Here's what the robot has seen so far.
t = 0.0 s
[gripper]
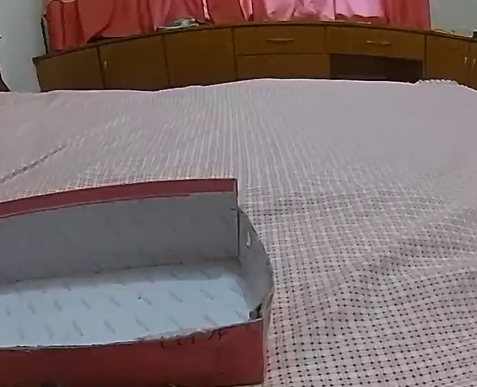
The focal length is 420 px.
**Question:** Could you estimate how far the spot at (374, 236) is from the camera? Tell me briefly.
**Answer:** Depth: 40.9 cm.

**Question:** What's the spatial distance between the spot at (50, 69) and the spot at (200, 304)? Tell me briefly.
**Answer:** roughly 230.6 cm

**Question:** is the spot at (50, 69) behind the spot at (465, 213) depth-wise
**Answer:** Yes

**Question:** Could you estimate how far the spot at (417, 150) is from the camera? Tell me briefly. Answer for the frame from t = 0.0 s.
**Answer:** Close to 65.3 cm.

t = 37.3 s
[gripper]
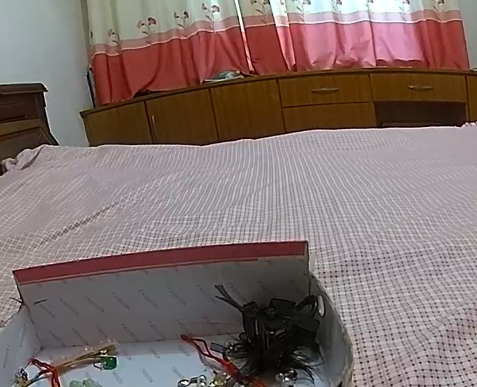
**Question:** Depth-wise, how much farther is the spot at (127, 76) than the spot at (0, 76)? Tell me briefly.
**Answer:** Something like 81.6 cm.

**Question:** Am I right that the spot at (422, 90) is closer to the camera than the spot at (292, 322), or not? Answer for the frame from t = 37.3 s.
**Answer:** No

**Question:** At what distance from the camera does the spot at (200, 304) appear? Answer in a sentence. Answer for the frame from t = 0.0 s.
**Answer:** I'd estimate 32.7 cm.

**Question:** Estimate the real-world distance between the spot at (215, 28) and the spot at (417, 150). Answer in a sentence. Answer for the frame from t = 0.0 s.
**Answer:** I get 179.7 cm.

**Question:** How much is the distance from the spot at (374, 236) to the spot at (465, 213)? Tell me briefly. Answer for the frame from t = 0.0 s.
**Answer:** roughly 12.8 cm

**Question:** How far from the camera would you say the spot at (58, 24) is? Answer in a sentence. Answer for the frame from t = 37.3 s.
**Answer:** It's roughly 216.8 cm from the lens.

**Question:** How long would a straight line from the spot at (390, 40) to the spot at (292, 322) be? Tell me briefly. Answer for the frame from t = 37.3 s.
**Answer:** About 262.9 cm.

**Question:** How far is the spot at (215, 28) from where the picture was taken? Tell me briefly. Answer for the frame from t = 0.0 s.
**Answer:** Looks like 218.8 cm.

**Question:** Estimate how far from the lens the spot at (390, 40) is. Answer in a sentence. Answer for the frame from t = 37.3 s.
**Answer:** I'd say 246.7 cm.

